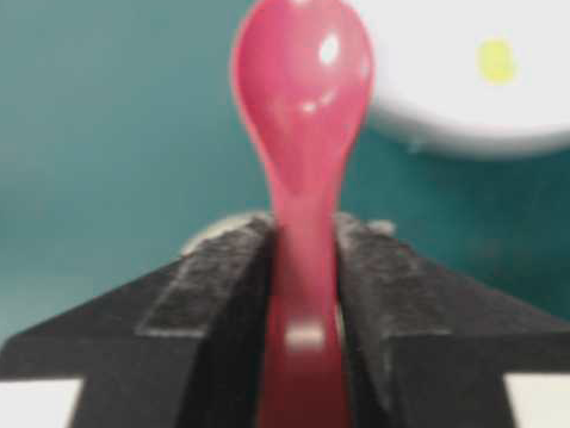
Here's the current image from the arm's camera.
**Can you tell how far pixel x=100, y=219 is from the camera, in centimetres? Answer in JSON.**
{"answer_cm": 31.6}

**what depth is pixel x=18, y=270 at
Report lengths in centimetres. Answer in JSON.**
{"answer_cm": 30.9}

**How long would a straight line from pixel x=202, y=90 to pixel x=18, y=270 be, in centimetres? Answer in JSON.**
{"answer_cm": 10.9}

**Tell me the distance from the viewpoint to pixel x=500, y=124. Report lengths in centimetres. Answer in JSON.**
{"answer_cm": 29.7}

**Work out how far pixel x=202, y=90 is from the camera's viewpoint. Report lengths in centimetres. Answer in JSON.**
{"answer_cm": 34.4}

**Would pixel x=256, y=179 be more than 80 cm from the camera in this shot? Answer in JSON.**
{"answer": false}

